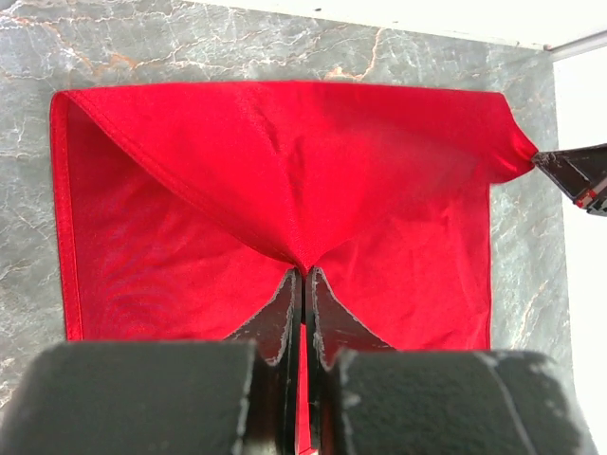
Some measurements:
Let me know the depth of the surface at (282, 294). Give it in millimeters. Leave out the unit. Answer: 110
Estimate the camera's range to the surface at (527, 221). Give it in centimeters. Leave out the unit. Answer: 55.8
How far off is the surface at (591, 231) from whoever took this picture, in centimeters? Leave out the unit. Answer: 64.8
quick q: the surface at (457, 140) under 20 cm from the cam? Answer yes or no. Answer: no
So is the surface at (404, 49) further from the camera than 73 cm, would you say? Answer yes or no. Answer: no
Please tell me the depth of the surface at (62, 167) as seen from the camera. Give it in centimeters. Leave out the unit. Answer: 20.6
